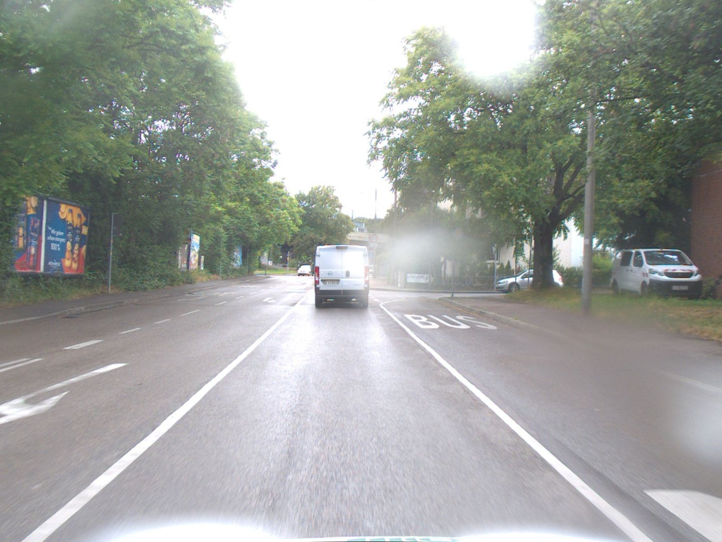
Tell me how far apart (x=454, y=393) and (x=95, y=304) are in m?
18.5

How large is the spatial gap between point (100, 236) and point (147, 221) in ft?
11.3

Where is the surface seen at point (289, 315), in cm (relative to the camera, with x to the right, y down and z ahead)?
(-227, 133, 2304)

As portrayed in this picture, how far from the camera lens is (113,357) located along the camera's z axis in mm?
11999

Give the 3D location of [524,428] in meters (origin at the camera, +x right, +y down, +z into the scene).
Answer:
(1.61, 1.47, 7.15)

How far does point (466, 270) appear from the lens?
4938 centimetres

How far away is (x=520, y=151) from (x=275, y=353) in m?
18.3

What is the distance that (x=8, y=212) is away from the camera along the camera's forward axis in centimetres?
2177

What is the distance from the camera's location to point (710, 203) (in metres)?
29.1

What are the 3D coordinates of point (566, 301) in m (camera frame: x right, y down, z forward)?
(7.63, 1.10, 27.04)

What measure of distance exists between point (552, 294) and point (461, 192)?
5784 millimetres

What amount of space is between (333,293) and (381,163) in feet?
33.6

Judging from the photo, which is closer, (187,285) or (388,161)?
(388,161)

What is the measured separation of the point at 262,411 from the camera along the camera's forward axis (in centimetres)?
779

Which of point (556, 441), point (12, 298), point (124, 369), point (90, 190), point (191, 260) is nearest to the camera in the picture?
point (556, 441)

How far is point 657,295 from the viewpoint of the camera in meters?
25.1

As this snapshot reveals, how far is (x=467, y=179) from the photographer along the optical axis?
3105 centimetres

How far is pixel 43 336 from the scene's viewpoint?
15.2 meters

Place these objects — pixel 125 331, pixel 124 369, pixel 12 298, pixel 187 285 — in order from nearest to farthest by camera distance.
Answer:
pixel 124 369 → pixel 125 331 → pixel 12 298 → pixel 187 285

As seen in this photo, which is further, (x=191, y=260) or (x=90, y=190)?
(x=191, y=260)

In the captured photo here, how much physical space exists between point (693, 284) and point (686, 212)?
7.42 m

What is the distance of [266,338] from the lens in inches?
608

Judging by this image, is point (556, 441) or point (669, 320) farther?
point (669, 320)
